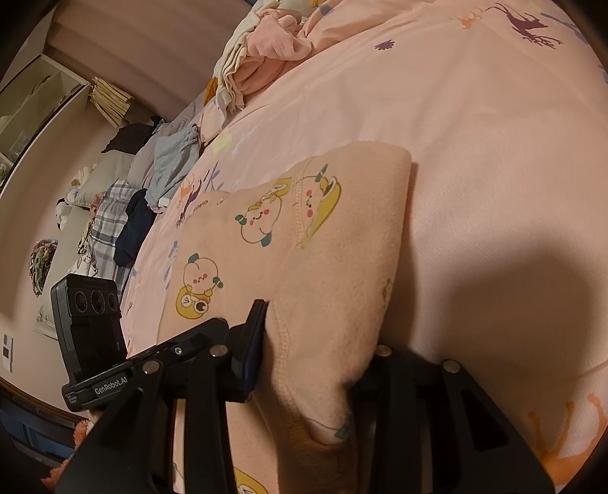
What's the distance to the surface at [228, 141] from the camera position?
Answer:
around 39.2 cm
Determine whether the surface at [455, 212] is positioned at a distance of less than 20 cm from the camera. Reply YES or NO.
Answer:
YES
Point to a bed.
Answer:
[494, 152]
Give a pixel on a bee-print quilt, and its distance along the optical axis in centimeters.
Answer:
No bee-print quilt in view, so I can't say.
